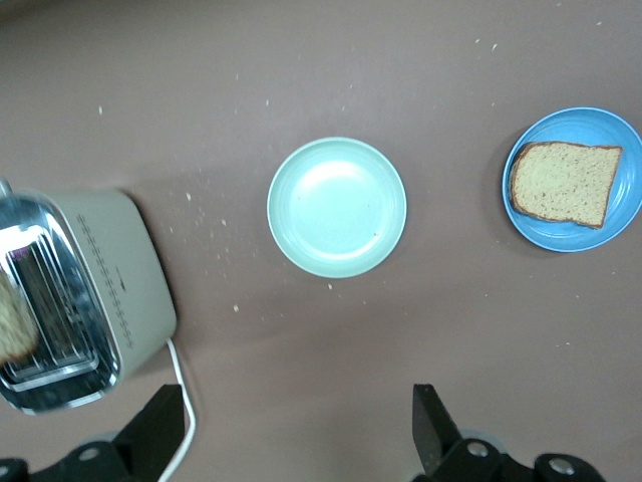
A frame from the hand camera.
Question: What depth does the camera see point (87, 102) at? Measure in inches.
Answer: 22.3 inches.

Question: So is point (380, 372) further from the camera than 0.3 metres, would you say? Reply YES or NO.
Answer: YES.

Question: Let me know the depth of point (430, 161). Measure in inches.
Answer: 22.0 inches.

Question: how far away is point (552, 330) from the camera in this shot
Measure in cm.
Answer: 58.9 centimetres.

